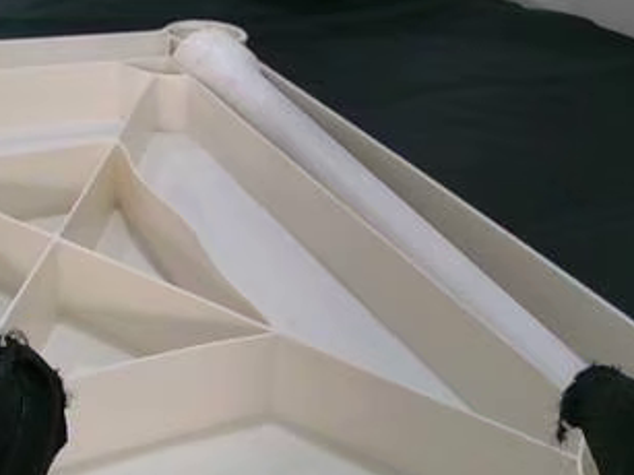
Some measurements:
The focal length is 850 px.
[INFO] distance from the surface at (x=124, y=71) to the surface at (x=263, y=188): 5.5 inches
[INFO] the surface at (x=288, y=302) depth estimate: 13.3 inches
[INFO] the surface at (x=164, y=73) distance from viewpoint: 20.3 inches
